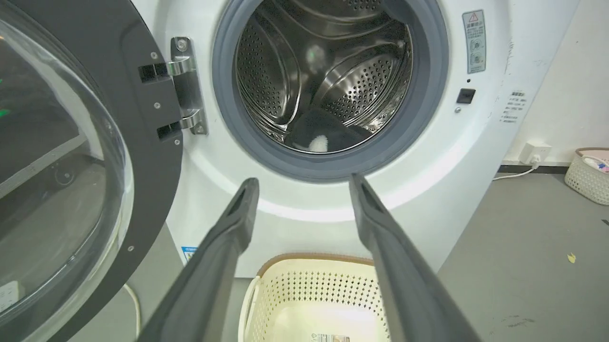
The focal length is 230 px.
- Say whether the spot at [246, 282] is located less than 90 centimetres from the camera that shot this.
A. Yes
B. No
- A
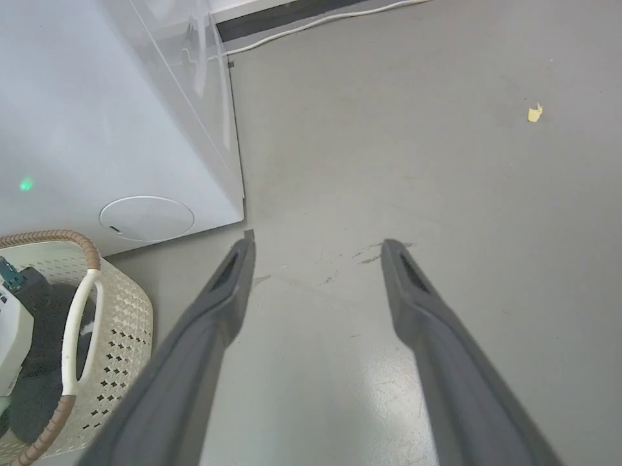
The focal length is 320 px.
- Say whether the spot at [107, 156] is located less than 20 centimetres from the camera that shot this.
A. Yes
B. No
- B
